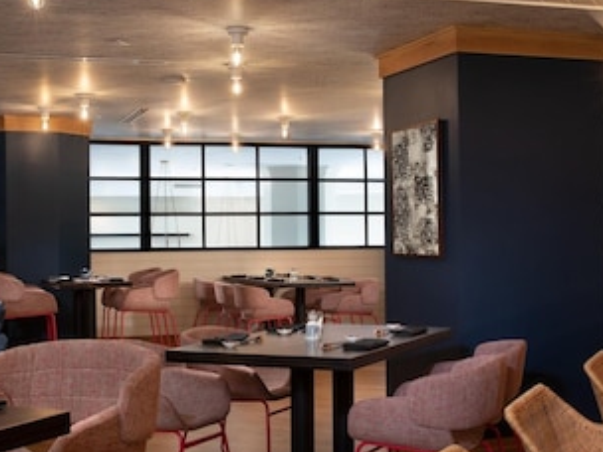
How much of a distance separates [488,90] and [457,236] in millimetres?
1005

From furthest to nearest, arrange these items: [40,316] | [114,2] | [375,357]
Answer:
[40,316]
[114,2]
[375,357]

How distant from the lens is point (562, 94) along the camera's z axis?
7.01 m

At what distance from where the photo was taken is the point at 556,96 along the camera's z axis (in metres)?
6.99

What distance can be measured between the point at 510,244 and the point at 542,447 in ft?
13.0

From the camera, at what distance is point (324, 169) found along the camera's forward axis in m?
14.2

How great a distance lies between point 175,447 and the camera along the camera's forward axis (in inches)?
252

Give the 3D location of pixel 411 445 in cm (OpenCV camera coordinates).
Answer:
(46, 91, 419)

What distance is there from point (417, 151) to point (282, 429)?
216 centimetres

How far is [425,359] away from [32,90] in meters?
4.76

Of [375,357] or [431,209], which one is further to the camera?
[431,209]

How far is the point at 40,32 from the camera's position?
6.74 m

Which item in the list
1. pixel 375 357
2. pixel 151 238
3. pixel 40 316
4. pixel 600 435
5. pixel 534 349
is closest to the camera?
pixel 600 435

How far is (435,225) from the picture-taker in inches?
273

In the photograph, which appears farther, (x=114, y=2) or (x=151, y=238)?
(x=151, y=238)

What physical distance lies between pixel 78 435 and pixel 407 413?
162 centimetres

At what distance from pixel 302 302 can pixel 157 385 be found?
743 cm

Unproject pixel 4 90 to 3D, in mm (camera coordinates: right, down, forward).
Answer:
(-2793, -1280, 9349)

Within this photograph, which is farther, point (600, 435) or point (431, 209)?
point (431, 209)

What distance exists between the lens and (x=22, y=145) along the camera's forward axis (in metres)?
11.3

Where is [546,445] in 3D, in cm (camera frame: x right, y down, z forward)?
(74, 66, 305)

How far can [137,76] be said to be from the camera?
857cm

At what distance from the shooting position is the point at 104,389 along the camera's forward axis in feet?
12.8
